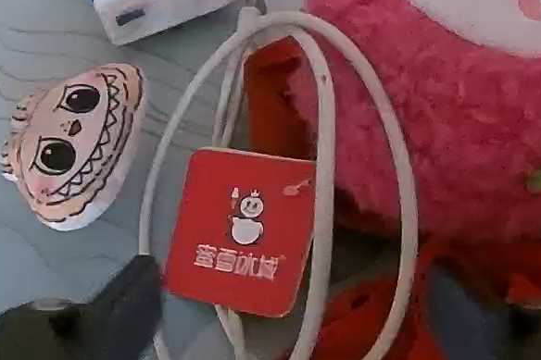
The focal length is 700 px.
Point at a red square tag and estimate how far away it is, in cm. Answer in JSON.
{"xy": [242, 238], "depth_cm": 19.2}
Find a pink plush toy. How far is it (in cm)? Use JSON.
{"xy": [504, 37], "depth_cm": 15.1}
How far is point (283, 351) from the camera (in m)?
0.184
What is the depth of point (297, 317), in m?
0.189
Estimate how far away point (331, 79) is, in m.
0.164
